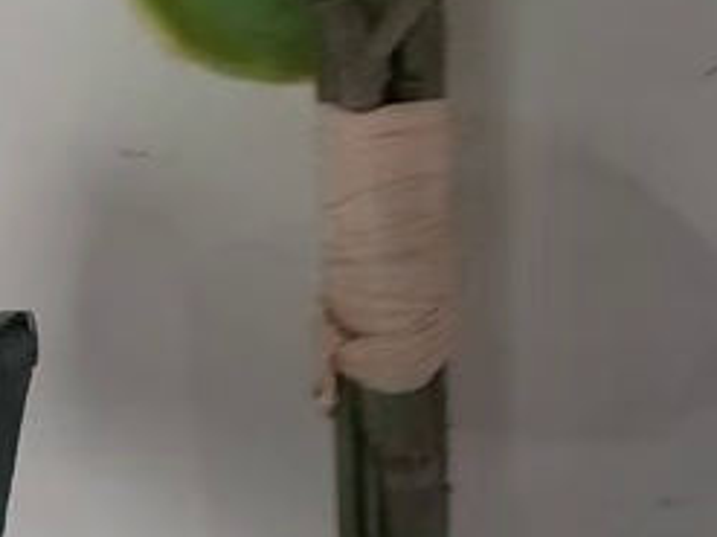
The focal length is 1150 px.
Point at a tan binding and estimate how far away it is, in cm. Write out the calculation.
Pixel: (387, 236)
Endpoints: (387, 105), (387, 390)
Apparent span = 390 - 105 = 285 px
Actual span ~ 2.7 cm
Distance from the camera = focal length * actual span / apparent span = 1150 * 2.7 / 285 = 10.9 cm
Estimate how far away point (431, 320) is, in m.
0.109
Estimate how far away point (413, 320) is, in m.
0.108
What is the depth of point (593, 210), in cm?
12.3
